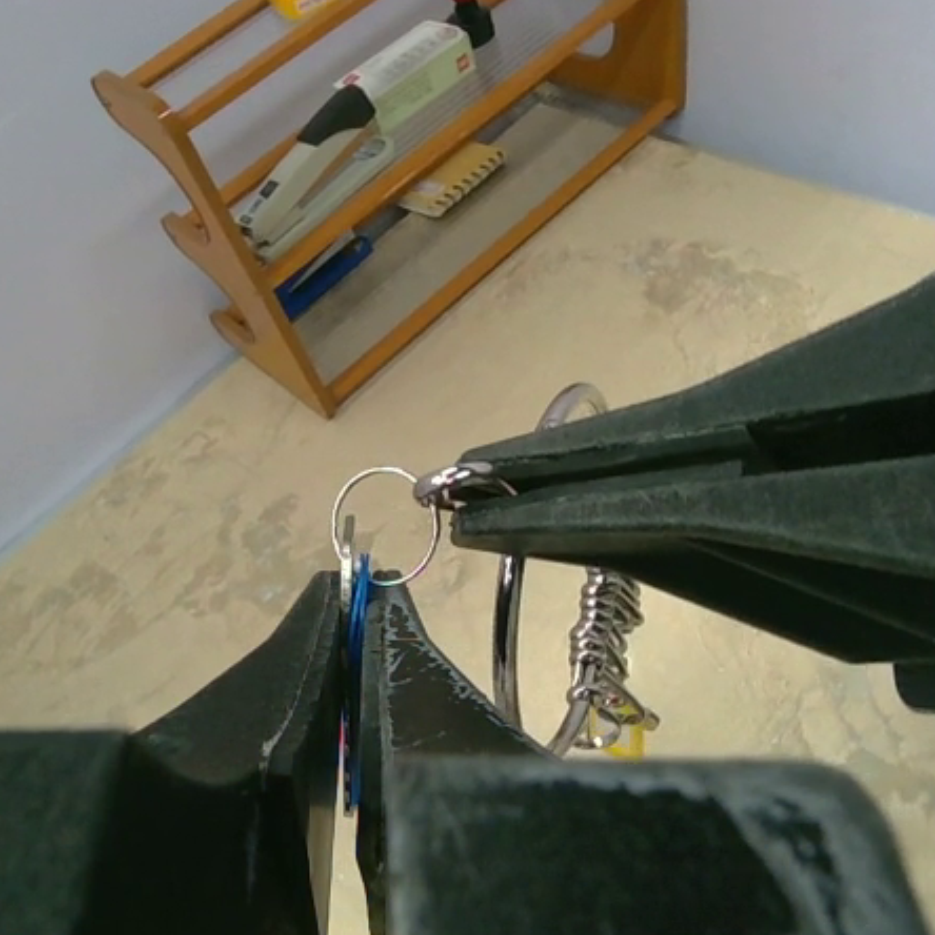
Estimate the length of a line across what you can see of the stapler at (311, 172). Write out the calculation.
True size ≈ 5.3 cm
Edges: (289, 150), (339, 200)
Apparent size = sqrt((339 - 289)^2 + (200 - 150)^2) = 71 px
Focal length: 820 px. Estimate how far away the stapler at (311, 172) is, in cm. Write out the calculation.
Depth = focal length * true size / apparent size = 820 * 5.3 / 71 = 61.2 cm
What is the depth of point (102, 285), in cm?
72.9
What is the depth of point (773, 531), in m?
0.103
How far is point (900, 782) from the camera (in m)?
0.438
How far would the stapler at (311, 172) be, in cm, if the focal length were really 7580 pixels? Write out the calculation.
Depth = focal length * true size / apparent size = 7580 * 5.3 / 71 = 565.8 cm
